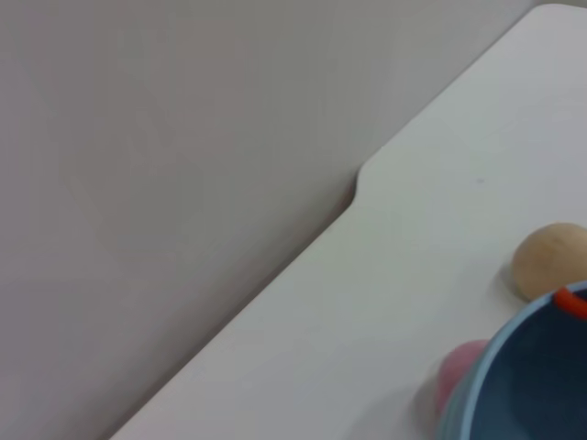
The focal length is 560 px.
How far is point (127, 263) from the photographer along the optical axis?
0.347m

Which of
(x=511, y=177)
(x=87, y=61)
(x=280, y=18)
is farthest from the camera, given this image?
(x=511, y=177)

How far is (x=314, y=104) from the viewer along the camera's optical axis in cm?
42.5

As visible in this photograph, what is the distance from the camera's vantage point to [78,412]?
368 millimetres

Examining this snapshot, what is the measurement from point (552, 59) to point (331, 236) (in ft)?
1.134

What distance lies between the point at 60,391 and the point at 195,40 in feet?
0.749

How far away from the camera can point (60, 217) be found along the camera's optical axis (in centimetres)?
29.8

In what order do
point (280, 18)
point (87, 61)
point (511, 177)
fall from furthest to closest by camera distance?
point (511, 177), point (280, 18), point (87, 61)

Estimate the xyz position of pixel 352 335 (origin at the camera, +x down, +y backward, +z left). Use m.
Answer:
(0.079, -0.388, -0.045)

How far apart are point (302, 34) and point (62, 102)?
0.577 ft

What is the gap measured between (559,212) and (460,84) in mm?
206

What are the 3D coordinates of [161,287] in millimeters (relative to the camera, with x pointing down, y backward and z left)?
(44, -379, 85)

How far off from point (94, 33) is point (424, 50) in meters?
0.342

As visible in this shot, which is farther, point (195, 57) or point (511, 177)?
point (511, 177)

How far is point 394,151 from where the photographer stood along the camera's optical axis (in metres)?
0.528

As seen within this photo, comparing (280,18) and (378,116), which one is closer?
(280,18)

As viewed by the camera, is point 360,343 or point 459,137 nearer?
point 360,343

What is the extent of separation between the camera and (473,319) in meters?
0.384

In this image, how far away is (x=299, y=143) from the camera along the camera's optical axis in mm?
431

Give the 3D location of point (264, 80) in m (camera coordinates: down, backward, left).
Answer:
(-0.095, -0.372, 0.015)

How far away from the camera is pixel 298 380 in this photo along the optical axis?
14.51 inches

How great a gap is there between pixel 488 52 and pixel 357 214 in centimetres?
29.7

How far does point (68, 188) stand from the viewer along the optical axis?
0.294 meters
